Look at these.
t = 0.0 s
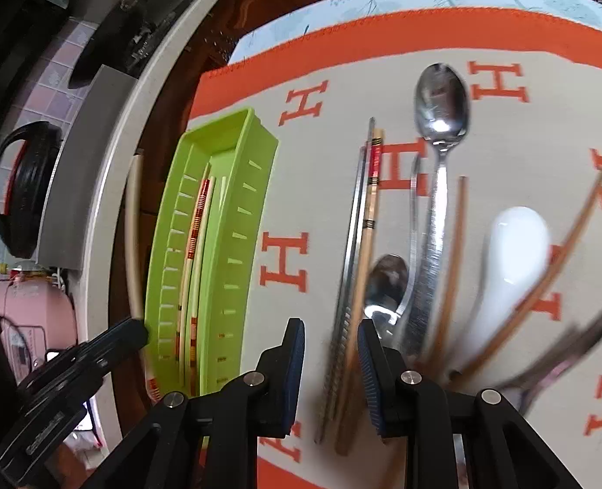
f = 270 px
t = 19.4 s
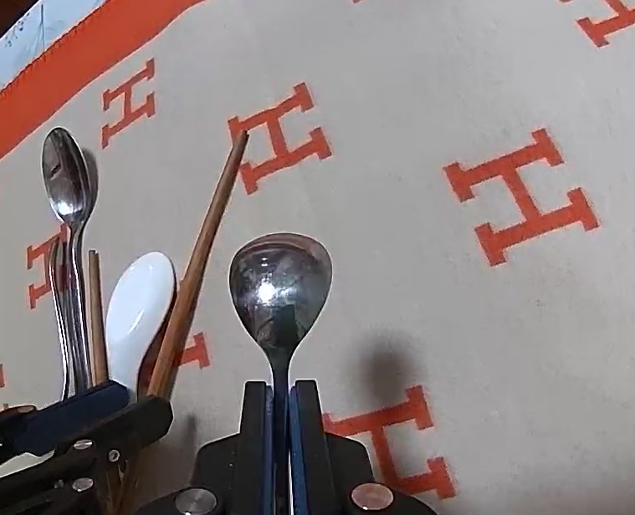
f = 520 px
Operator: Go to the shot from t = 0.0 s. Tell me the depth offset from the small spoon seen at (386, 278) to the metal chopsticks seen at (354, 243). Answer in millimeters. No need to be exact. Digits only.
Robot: 27
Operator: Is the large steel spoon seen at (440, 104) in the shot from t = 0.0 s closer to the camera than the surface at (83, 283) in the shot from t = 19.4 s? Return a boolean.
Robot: True
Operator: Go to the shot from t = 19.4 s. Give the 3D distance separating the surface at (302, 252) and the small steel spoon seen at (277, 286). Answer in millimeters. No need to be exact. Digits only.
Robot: 11
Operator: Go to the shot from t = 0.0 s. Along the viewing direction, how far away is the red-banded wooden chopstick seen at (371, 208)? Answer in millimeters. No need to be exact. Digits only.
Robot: 174
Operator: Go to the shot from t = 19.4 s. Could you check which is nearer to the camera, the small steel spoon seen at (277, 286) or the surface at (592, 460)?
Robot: small steel spoon seen at (277, 286)
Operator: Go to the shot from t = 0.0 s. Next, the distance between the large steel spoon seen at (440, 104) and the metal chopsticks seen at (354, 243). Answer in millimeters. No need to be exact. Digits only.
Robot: 114
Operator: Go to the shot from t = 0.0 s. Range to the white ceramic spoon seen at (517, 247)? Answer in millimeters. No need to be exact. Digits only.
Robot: 108
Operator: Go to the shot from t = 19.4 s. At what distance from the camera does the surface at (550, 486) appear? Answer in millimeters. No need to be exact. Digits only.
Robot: 156
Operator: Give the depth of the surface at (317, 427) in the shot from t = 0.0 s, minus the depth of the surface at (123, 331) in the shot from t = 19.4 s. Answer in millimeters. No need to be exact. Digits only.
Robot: -64
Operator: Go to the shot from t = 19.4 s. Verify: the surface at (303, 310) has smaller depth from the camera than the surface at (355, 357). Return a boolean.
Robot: True
